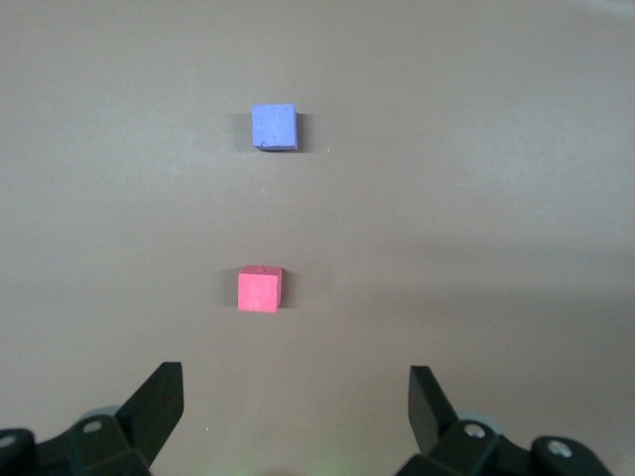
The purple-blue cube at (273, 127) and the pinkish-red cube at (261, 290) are 24.3 centimetres apart.
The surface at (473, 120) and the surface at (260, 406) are 60.3 centimetres apart.
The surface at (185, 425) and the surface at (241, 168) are 46.9 centimetres apart.
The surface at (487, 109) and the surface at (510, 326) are 36.5 centimetres apart.
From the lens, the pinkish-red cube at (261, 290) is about 59.1 centimetres away.
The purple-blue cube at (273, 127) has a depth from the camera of 55.6 centimetres.
